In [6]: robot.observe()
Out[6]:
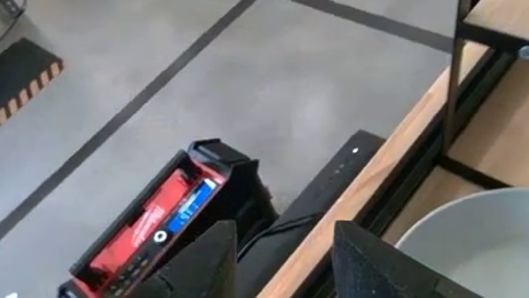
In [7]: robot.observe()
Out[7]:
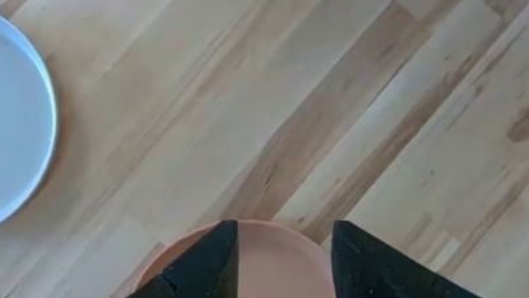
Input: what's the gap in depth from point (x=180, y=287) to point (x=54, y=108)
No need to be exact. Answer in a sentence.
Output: The depth gap between point (x=180, y=287) and the farther point (x=54, y=108) is 26 cm.
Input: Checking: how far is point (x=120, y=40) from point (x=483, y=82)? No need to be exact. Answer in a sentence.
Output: A straight line from point (x=120, y=40) to point (x=483, y=82) would be 30 cm long.
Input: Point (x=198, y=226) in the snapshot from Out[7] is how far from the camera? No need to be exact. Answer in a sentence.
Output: The depth at point (x=198, y=226) in the snapshot from Out[7] is 34 cm.
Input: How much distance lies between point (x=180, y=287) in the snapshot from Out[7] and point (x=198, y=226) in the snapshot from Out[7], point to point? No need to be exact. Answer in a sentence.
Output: The 3D distance between point (x=180, y=287) in the snapshot from Out[7] and point (x=198, y=226) in the snapshot from Out[7] comes to 28 cm.
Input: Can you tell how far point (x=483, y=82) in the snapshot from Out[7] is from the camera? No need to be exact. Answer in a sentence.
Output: The distance from the camera to point (x=483, y=82) in the snapshot from Out[7] is 37 cm.
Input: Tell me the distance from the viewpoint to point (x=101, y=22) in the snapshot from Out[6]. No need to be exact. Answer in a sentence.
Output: From where the picture was taken, point (x=101, y=22) in the snapshot from Out[6] is about 220 cm away.
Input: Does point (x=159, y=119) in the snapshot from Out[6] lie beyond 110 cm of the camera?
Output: Yes
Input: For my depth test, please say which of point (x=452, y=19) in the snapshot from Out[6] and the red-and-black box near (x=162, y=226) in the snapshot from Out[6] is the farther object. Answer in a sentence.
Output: Out of point (x=452, y=19) in the snapshot from Out[6] and the red-and-black box near (x=162, y=226) in the snapshot from Out[6], the one further from the camera is point (x=452, y=19) in the snapshot from Out[6].
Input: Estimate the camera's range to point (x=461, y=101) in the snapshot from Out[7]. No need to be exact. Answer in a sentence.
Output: The range from the camera to point (x=461, y=101) in the snapshot from Out[7] is 37 cm.
